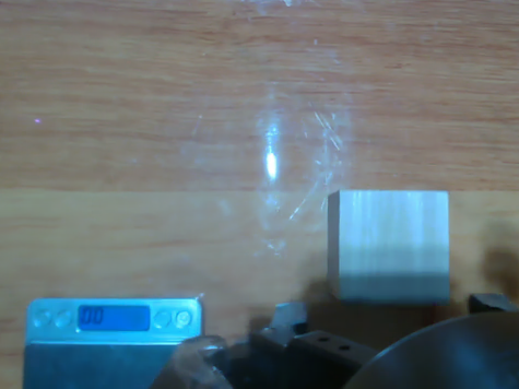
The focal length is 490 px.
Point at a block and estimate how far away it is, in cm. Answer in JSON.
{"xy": [388, 240], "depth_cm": 26.3}
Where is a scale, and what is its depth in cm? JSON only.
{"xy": [102, 341], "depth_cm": 30.1}
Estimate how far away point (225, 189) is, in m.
0.320
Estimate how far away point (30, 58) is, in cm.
32.2
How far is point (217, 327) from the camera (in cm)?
31.5
